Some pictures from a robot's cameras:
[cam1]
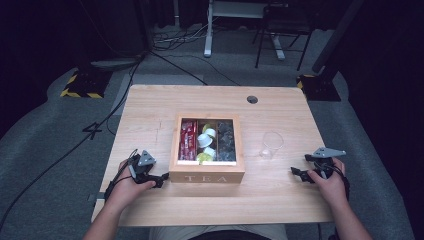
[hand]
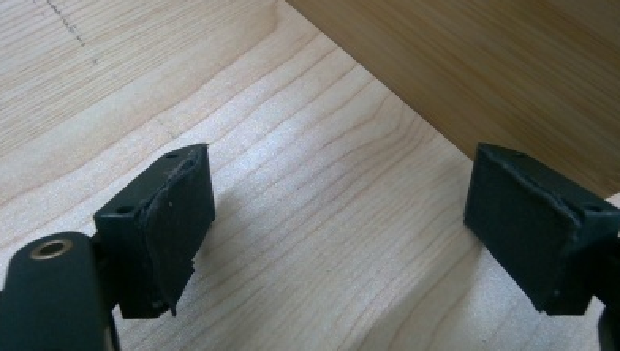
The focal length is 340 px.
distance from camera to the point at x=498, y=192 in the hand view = 7.8 cm
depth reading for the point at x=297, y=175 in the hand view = 10.7 cm
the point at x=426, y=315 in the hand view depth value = 9.0 cm
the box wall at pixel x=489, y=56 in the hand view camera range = 8.0 cm
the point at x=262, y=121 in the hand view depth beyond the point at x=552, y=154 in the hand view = 3.3 cm
